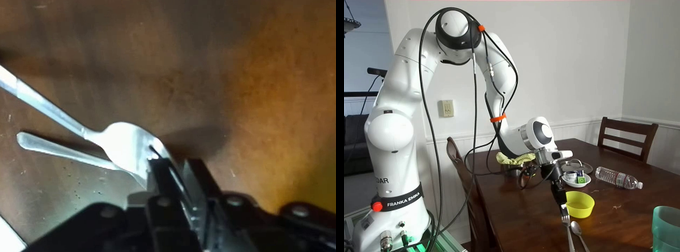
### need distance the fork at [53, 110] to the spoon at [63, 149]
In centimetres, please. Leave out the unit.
3.0

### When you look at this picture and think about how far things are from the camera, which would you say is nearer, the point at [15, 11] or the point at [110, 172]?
point at [15, 11]

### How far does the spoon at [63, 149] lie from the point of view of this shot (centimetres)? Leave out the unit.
26.1

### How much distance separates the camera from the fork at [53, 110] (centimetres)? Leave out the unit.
24.7

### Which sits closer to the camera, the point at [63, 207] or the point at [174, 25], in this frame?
point at [174, 25]

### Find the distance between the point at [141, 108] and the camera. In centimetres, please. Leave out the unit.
22.2

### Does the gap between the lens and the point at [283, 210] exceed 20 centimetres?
nope

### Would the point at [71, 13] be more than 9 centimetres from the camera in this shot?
yep

